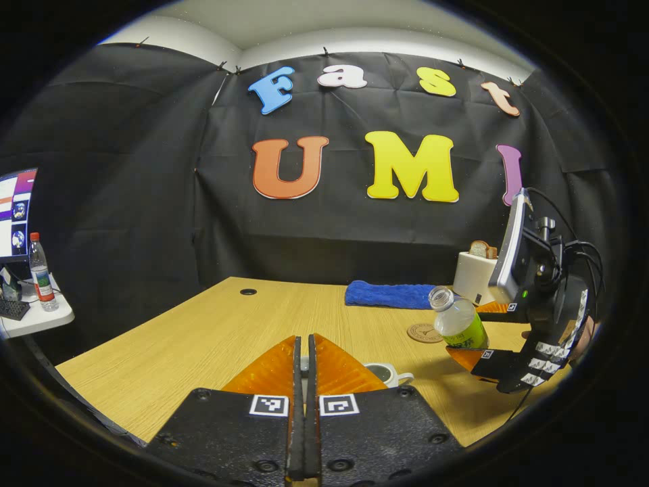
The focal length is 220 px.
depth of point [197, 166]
~32.7 in
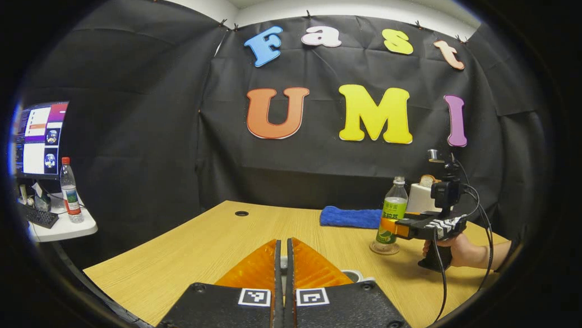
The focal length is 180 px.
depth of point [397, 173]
~27.6 in
